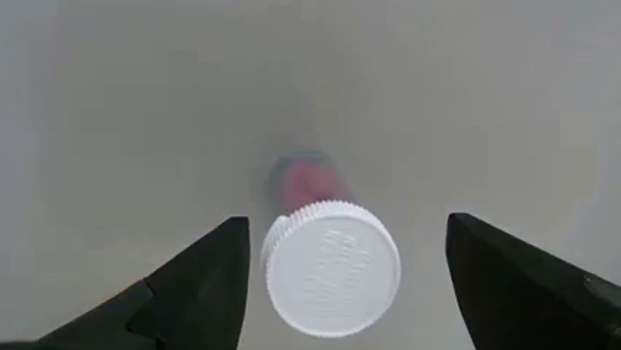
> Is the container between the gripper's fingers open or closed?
It is closed, with its lid on.
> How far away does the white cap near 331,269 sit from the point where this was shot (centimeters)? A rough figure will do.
10 cm
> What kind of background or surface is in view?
A plain, light grey surface
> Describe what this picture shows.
A container with a round, ridged white cap is seen from above between two black gripper fingers, with a blurry pinkish-red patch beyond the cap.
